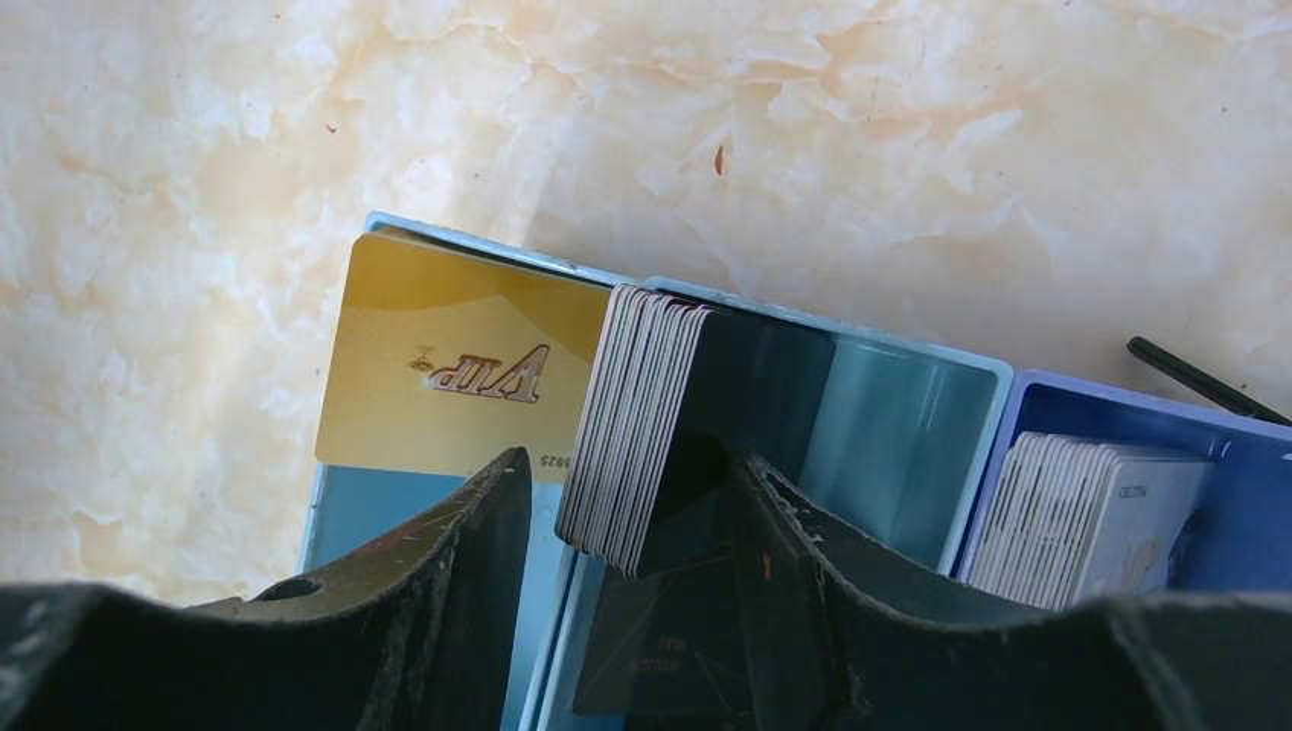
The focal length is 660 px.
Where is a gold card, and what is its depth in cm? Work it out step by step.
Pixel: (468, 331)
Edge pixels: (440, 472), (483, 258)
Apparent size = √((483 − 440)² + (472 − 258)²) = 218 px
True size ≈ 5.4 cm
Depth = focal length × true size / apparent size = 660 × 5.4 / 218 = 16.3 cm
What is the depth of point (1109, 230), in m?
0.18
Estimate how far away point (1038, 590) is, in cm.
12.1
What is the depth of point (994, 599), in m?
0.07
